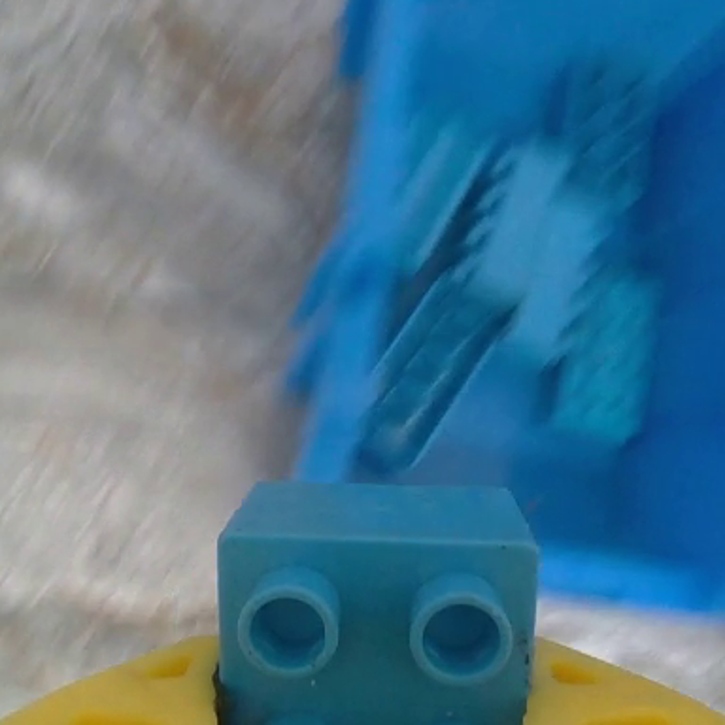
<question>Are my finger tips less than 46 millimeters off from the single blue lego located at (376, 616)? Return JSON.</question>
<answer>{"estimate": true}</answer>
